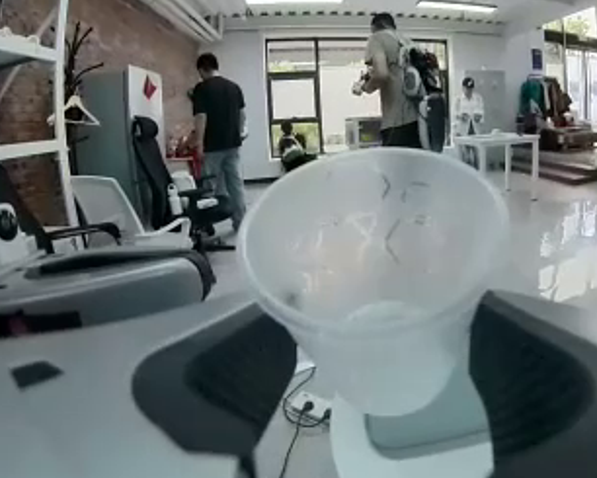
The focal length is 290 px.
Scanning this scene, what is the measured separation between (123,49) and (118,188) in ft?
7.440

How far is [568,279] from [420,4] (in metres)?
3.434

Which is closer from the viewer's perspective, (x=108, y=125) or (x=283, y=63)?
(x=108, y=125)

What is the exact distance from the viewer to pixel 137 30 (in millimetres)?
2711

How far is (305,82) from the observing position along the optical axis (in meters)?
4.380

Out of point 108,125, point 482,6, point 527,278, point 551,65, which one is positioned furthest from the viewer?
point 551,65

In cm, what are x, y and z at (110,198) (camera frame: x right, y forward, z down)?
(-92.6, 141.0, -14.9)

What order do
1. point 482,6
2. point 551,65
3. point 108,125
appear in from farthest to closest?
point 551,65, point 482,6, point 108,125

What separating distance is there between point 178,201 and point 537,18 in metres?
5.510

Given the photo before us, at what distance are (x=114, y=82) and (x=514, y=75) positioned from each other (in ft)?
18.942

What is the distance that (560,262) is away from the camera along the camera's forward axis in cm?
157.7

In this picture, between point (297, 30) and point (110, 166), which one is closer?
point (110, 166)

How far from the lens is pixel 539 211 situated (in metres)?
2.368

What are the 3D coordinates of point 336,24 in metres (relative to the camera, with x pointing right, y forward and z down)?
(0.459, 3.878, -3.397)

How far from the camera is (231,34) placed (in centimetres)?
419.6

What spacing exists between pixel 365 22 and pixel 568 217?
4135mm

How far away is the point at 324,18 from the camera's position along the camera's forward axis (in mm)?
3863

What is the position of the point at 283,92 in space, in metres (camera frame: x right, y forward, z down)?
(-0.328, 4.489, -2.347)

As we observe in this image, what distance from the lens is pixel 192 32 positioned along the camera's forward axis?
3.779 meters

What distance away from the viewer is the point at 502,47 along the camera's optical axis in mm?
3533

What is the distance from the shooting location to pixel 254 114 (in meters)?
4.719

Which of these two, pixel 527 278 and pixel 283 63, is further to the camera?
pixel 283 63

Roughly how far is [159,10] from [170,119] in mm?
1409
